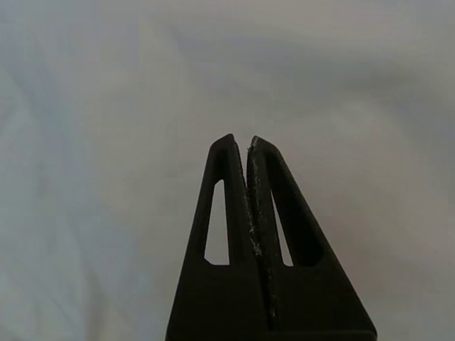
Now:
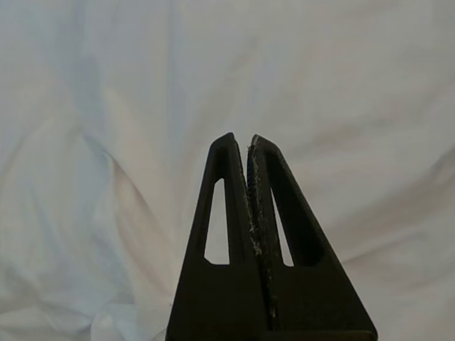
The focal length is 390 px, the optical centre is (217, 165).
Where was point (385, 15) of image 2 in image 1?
out of view
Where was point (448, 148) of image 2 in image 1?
out of view
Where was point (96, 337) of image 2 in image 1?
out of view
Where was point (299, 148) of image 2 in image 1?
[445, 228]
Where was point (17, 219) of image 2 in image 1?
[11, 300]
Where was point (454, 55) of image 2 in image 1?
out of view
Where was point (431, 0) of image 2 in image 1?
out of view
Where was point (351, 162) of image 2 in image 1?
out of view
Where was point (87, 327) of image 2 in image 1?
out of view
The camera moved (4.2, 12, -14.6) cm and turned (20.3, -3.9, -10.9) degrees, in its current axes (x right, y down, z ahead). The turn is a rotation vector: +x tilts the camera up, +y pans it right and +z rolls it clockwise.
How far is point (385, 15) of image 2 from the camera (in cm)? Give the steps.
In image 1: out of view, so can't triangulate
Estimated depth ≈ 28.5 cm
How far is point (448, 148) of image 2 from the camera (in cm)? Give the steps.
In image 1: out of view, so can't triangulate
Estimated depth ≈ 28.3 cm
